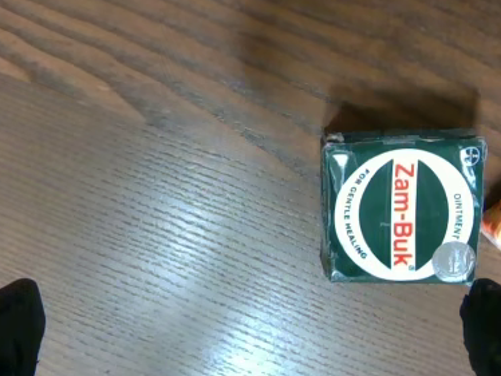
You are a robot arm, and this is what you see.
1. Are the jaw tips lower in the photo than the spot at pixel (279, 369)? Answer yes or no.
No.
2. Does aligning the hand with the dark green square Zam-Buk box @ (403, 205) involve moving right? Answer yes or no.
Yes.
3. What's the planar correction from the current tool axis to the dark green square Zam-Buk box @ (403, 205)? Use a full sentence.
In gripper coordinates, pointing the fingers straight at the dark green square Zam-Buk box @ (403, 205) calls for a shift of 2.5 in right and 0.9 in down.
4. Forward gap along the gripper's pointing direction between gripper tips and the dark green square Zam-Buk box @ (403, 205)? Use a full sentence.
Along the gripper's pointing direction, the dark green square Zam-Buk box @ (403, 205) lies ahead of the fingertips by 3.0 in.
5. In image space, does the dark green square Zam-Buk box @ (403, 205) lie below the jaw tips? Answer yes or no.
No.
